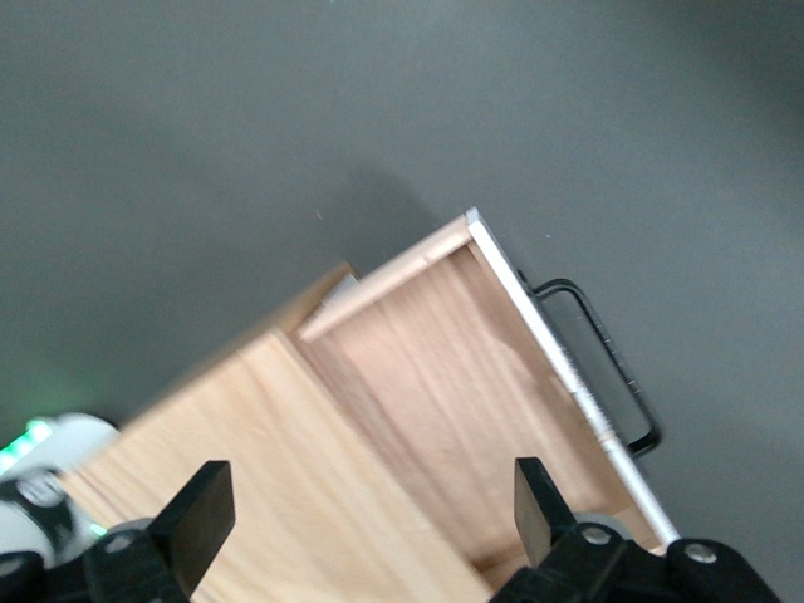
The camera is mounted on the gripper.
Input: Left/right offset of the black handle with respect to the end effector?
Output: That's 0.200 metres right.
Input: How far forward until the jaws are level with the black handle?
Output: About 0.218 metres along the axis.
